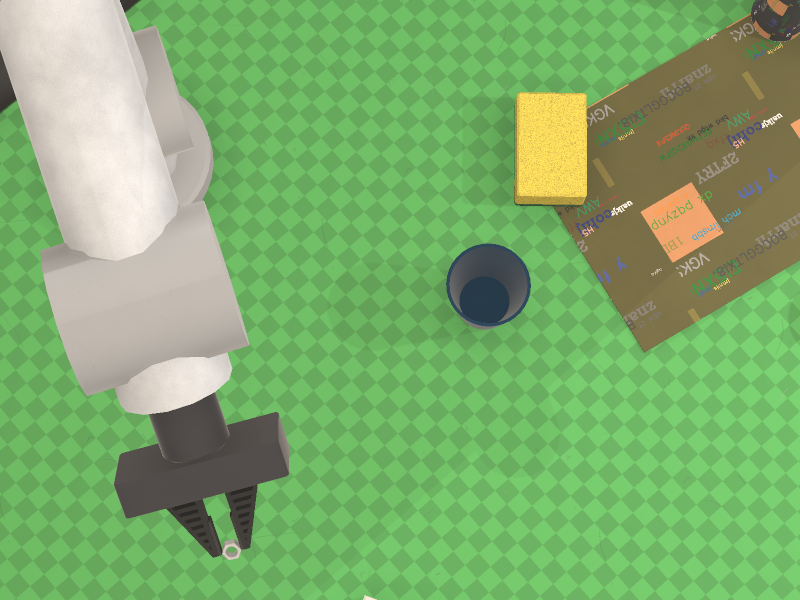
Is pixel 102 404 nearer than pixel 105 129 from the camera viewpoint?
No

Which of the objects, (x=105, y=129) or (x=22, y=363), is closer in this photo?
(x=105, y=129)

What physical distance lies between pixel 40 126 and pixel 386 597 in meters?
0.603

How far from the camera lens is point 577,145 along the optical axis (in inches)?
65.36

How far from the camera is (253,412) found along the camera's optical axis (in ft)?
5.427

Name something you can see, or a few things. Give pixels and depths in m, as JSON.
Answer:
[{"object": "cup", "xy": [488, 285], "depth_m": 1.673}]

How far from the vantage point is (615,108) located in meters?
1.708

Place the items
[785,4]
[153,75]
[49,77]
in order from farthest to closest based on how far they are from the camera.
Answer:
[785,4] > [153,75] > [49,77]

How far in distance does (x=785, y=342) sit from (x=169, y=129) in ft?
1.968

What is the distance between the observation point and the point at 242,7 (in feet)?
5.671

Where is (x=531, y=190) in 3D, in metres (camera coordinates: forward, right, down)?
(1.652, 0.120, -0.100)

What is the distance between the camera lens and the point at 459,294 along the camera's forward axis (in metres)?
1.668

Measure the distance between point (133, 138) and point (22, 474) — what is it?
525mm

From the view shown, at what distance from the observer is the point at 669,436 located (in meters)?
1.651

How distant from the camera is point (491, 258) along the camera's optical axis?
1.630 meters

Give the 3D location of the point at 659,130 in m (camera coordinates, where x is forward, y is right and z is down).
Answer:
(1.704, 0.244, -0.159)

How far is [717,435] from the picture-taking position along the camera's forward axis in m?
1.651

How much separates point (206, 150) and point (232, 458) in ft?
1.510
